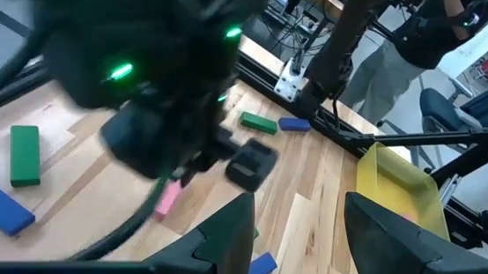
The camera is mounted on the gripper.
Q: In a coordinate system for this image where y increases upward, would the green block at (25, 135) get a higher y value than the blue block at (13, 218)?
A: yes
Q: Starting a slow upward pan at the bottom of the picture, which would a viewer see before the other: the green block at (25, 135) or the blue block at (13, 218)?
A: the blue block
